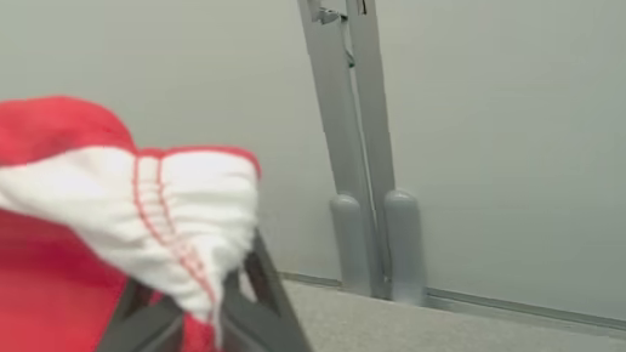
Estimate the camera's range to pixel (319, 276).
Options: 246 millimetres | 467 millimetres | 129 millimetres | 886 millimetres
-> 886 millimetres
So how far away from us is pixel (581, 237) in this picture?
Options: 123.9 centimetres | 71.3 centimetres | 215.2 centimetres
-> 71.3 centimetres
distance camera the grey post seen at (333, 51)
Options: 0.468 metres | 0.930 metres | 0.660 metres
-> 0.660 metres
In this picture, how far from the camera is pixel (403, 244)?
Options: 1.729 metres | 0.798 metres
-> 0.798 metres
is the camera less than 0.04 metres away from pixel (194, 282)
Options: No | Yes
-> No
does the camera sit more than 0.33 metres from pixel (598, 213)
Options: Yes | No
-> Yes
